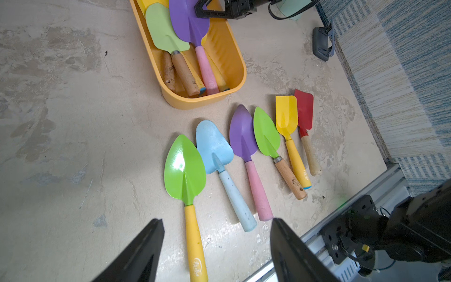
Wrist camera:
- The yellow handle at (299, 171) gets reached by a sideways scan starting at the image centre if the scan goes which way, right or left?
- Right
- To move the yellow handle off the picture by the shortest route, should it be slid left or right?
- Right
